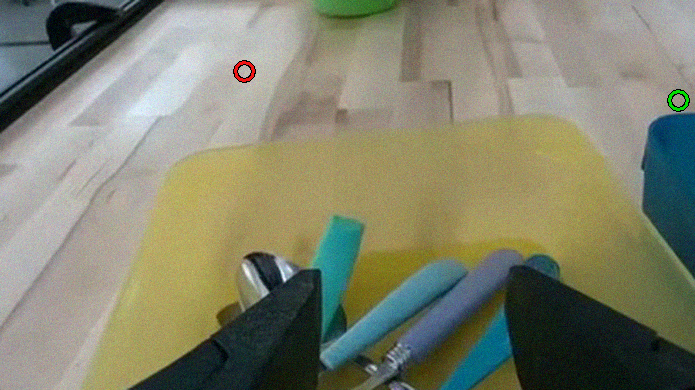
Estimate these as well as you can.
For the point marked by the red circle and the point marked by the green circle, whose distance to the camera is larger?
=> I think the point marked by the red circle.
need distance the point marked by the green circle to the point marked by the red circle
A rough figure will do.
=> Roughly 36cm.
